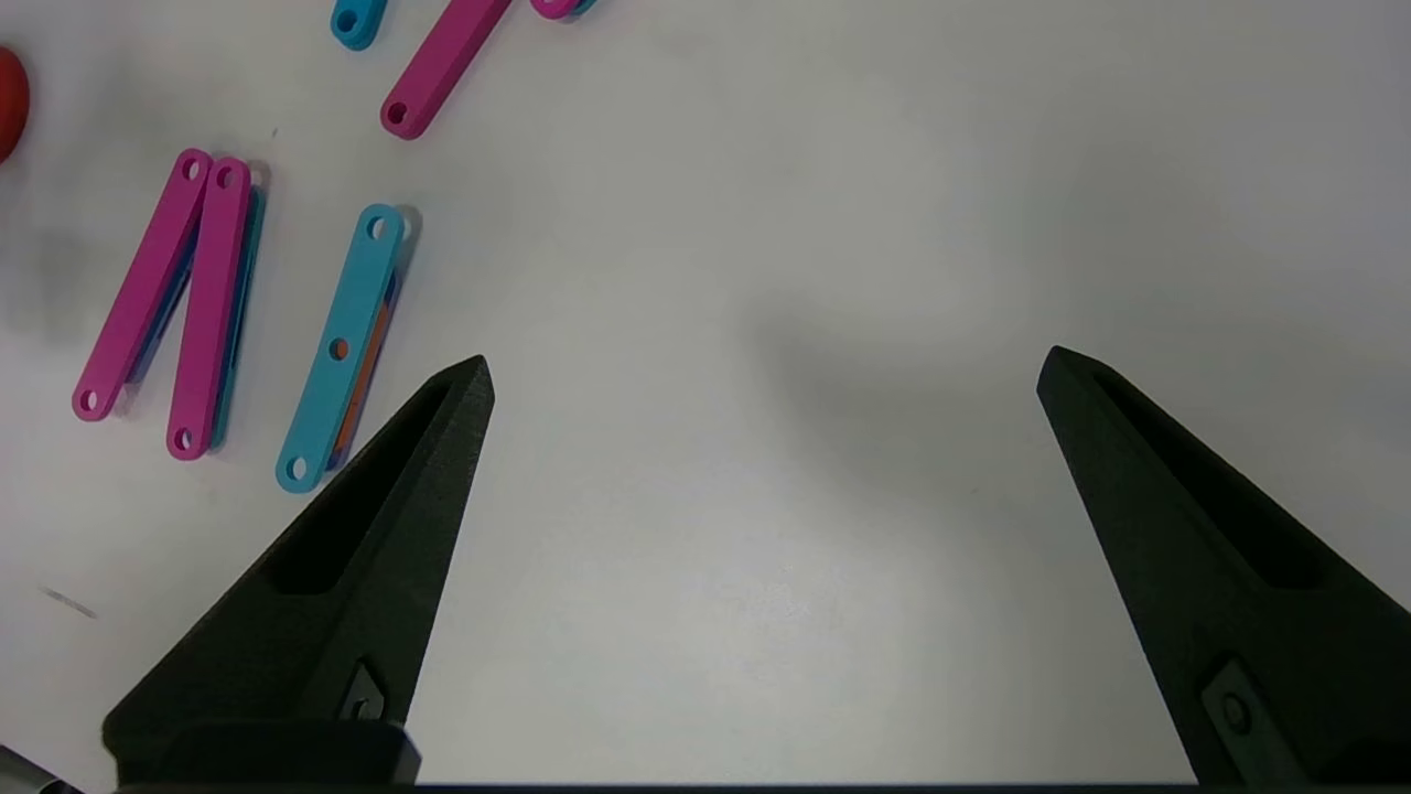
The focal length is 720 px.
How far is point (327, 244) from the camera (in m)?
0.300
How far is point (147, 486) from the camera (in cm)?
31.7
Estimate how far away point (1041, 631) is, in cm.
22.1
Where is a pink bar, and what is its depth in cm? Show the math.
Position in the image: (227, 189)
Opposite edges: (186, 459), (232, 158)
Span in pixels = sqrt((232 - 186)**2 + (459 - 158)**2) = 304 px
True span ~ 12.8 cm
Depth = focal length * true span / span in pixels = 720 * 12.8 / 304 = 30.3 cm
